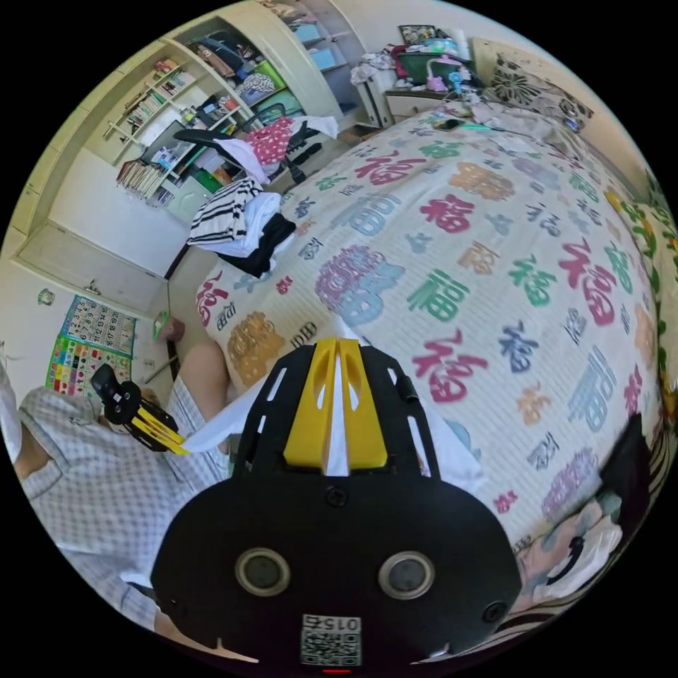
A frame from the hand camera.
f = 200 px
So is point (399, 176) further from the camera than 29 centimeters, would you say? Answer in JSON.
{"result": true}
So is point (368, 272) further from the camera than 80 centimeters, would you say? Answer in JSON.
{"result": false}
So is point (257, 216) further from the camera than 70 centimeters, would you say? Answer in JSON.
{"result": false}
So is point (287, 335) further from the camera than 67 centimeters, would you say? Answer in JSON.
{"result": false}
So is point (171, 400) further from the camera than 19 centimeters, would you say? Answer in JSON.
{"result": true}
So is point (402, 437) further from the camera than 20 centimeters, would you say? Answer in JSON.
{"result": false}
